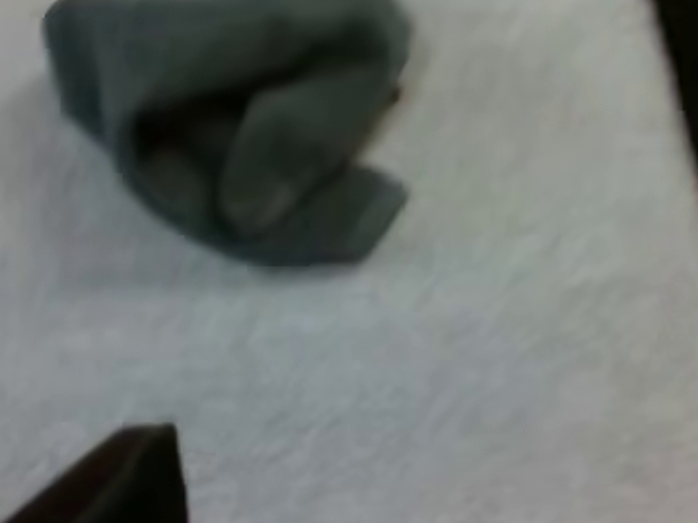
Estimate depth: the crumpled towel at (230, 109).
about 21.5 in
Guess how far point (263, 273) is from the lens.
about 21.2 in
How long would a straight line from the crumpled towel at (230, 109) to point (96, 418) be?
about 5.9 in
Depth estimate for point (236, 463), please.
about 19.2 in
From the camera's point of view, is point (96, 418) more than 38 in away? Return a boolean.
false
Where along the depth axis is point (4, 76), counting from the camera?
about 24.6 in
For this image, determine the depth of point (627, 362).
about 19.4 in
